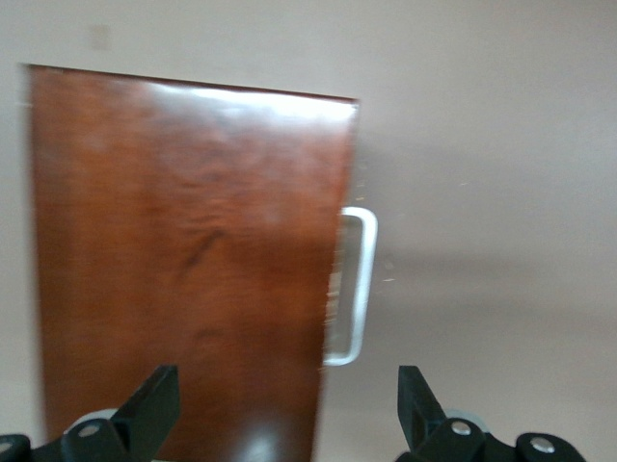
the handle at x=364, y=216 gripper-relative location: Right by 3 in, up by 2 in, forward by 14 in.
